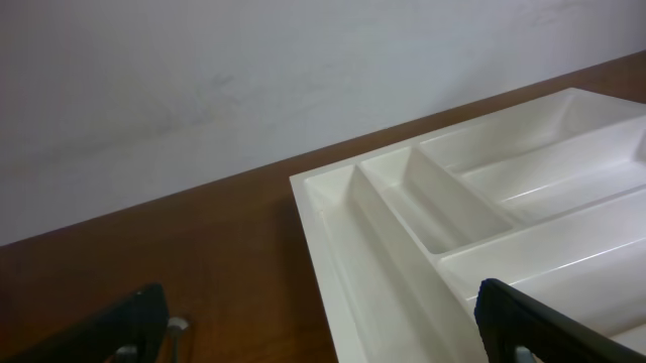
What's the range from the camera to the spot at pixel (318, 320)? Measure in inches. 11.7 inches
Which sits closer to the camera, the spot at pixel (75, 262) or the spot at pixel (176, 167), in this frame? The spot at pixel (75, 262)
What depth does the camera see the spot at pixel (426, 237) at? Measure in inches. 14.0 inches
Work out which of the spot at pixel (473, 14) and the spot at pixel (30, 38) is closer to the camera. The spot at pixel (30, 38)
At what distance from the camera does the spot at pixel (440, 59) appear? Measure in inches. 23.7 inches
